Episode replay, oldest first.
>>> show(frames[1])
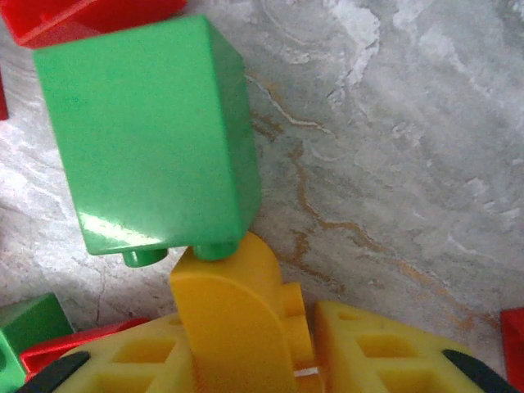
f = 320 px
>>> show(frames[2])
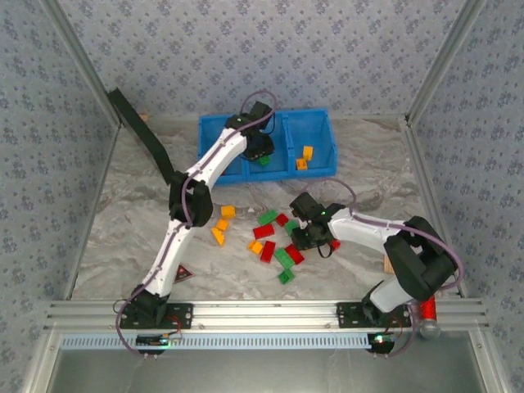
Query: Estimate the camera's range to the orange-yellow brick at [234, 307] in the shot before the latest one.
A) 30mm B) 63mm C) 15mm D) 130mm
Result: B) 63mm
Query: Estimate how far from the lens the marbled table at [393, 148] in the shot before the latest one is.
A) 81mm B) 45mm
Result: A) 81mm
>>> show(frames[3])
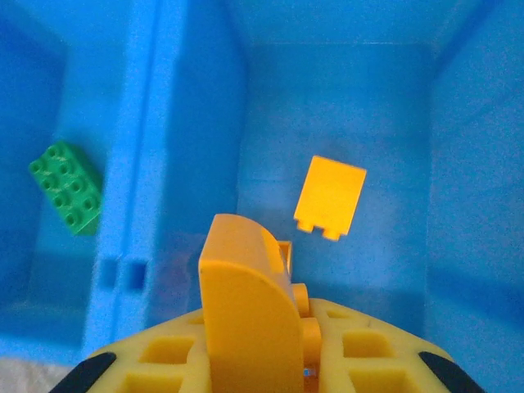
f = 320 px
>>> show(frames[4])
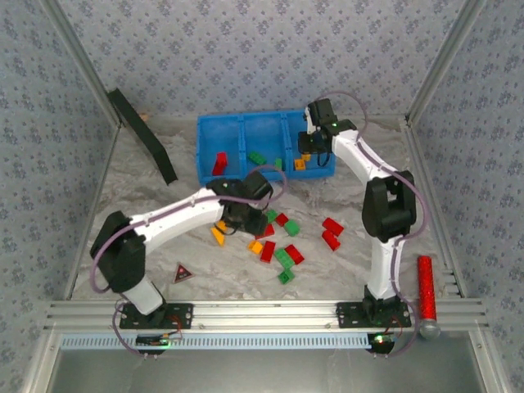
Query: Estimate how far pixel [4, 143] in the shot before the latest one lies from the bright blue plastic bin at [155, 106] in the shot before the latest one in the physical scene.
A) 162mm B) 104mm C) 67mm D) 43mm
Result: A) 162mm
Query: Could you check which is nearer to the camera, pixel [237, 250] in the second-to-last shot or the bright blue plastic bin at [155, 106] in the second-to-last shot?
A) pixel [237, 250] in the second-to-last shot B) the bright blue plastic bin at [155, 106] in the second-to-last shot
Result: A) pixel [237, 250] in the second-to-last shot
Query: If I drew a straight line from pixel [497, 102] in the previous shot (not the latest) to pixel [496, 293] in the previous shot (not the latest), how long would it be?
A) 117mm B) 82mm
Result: B) 82mm
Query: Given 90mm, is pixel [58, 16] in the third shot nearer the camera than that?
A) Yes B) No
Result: B) No
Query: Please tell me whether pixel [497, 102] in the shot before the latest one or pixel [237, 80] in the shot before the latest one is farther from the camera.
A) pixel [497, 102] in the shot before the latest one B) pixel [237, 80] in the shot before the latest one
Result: B) pixel [237, 80] in the shot before the latest one
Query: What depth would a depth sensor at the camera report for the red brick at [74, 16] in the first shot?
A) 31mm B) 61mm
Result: B) 61mm
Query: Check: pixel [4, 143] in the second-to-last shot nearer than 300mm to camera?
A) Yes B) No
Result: A) Yes
